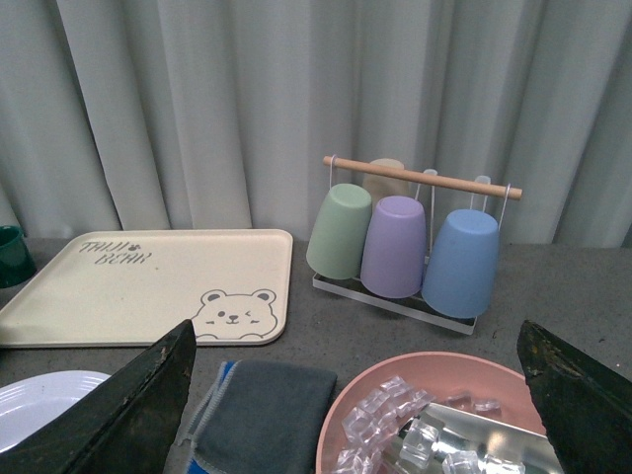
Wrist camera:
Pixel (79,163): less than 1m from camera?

Yes.

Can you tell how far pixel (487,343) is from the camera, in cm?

48.2cm.

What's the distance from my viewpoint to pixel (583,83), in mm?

551mm.

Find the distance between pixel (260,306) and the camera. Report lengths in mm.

542mm.

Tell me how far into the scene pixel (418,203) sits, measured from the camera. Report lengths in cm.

44.6cm.

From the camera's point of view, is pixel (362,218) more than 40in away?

No.

